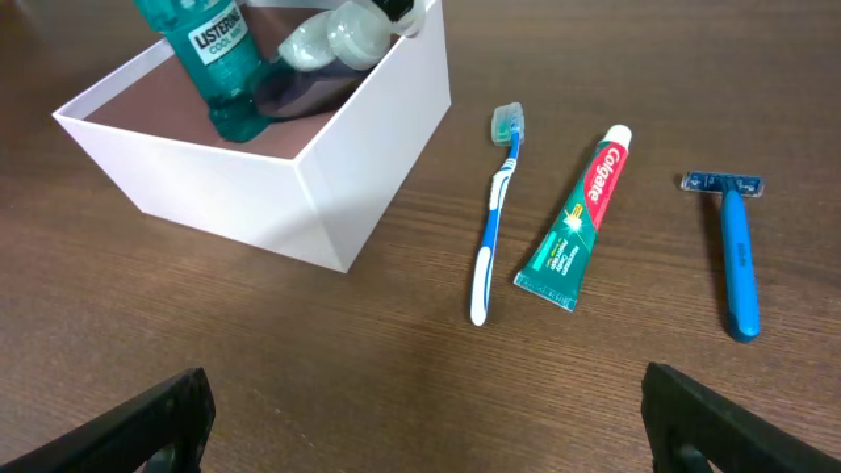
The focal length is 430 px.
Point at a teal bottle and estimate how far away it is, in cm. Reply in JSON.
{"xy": [203, 26], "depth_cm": 30.4}
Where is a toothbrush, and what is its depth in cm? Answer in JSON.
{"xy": [509, 118], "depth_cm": 32.6}
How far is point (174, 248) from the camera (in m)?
0.308
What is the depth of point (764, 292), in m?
0.222
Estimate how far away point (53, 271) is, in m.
0.311
